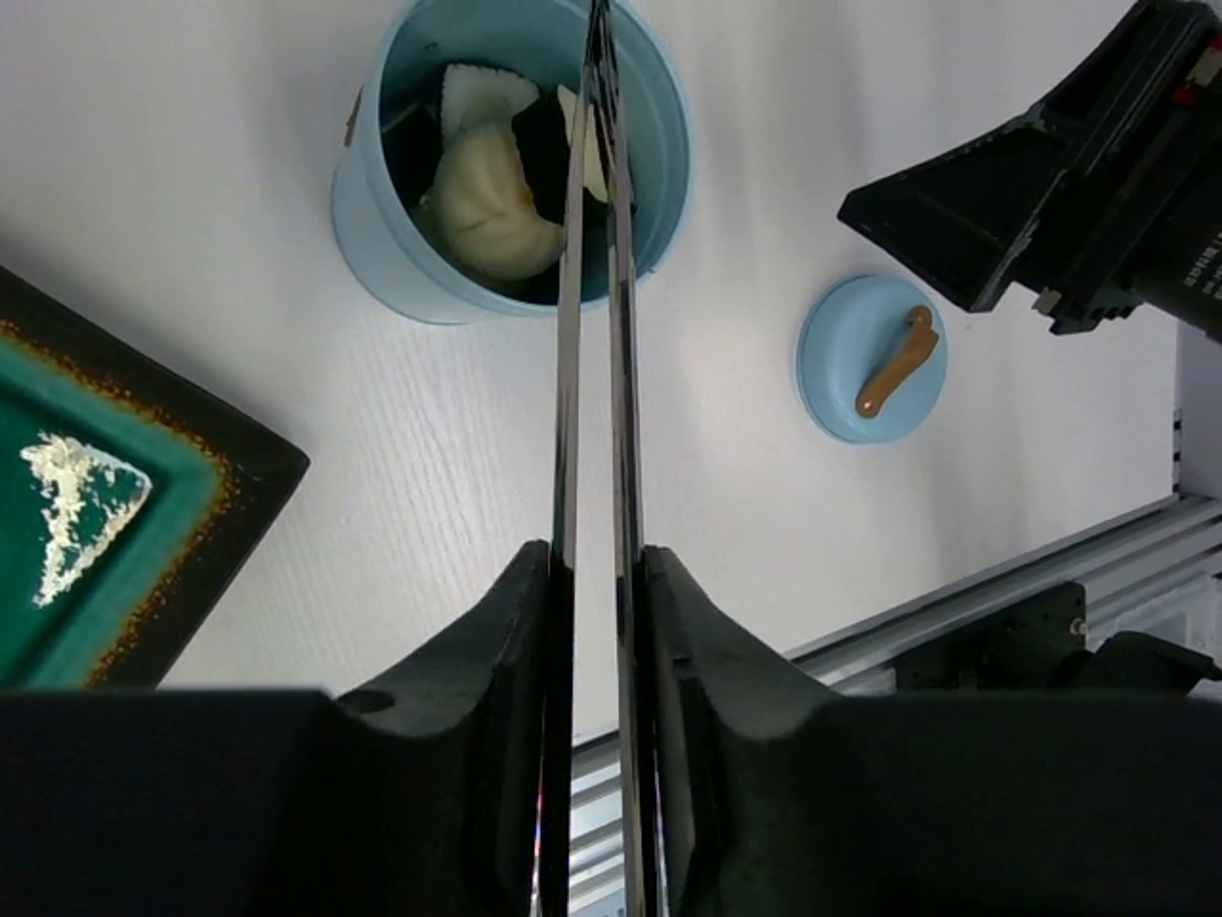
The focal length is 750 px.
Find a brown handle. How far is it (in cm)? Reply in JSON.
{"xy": [923, 339], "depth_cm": 45.5}
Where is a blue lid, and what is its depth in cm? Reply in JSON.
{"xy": [854, 333], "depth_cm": 45.5}
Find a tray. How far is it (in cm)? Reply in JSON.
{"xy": [142, 488], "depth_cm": 32.0}
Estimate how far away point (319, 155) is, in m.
0.338
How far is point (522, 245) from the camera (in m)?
0.284
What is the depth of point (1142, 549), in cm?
65.3
